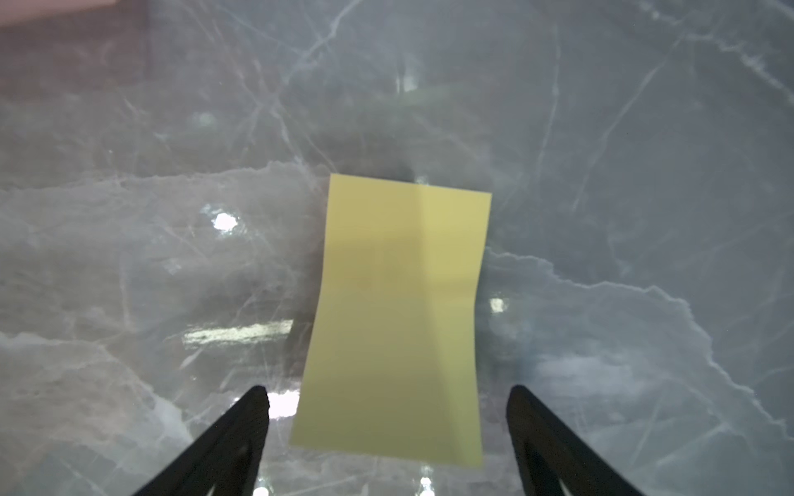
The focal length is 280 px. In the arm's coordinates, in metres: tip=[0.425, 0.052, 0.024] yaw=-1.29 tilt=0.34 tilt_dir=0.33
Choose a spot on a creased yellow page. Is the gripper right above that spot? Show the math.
Creased yellow page: at (394, 318)
Where the gripper would land: (390, 400)
Gap right in the picture ≈ 0.002 m
Gap up in the picture ≈ 0.028 m
Picture right, in the arm's axes = (cos(yaw), sin(yaw)) = (cos(-1.29), sin(-1.29)) = (0.277, -0.961)
Picture up, in the arm's axes = (-sin(yaw), cos(yaw)) = (0.961, 0.277)
Move = gap right * picture right + gap up * picture up = 0.002 * (0.277, -0.961) + 0.028 * (0.961, 0.277) = (0.027, 0.006) m
New position = tip + move = (0.425, 0.052) + (0.027, 0.006) = (0.452, 0.058) m
Length of the move = sqrt(0.027^2 + 0.006^2) = 0.028 m
Lined up (within 0.02 m)? 0.028 >= 0.02, so no
